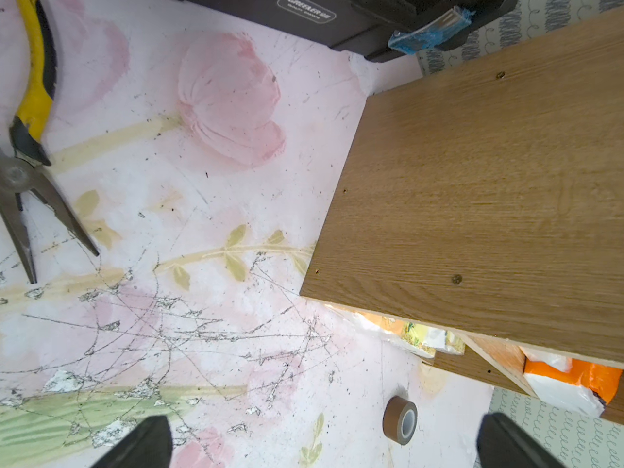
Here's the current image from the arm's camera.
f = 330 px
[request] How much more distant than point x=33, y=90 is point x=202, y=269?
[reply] 83 millimeters
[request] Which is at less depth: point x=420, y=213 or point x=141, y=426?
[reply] point x=141, y=426
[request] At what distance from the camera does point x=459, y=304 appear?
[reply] 228 millimeters
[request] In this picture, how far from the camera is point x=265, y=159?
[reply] 328 millimeters
